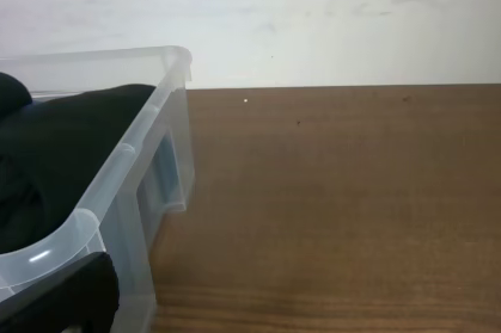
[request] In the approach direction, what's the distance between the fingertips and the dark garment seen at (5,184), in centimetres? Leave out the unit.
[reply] 9.2
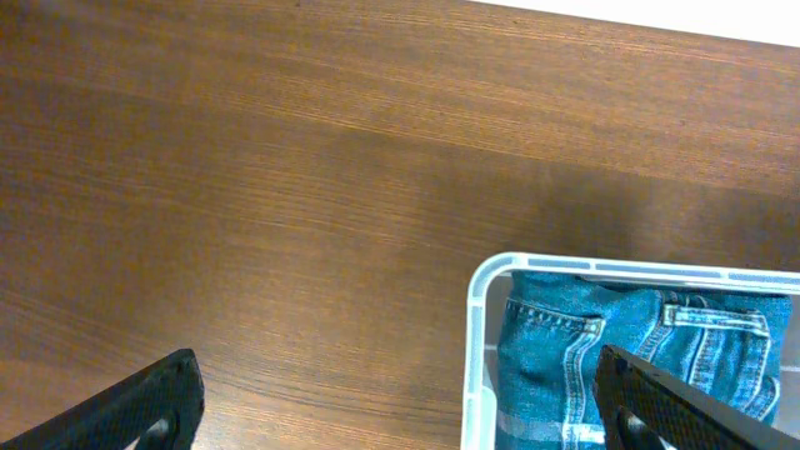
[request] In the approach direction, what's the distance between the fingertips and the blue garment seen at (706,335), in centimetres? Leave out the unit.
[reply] 13.7
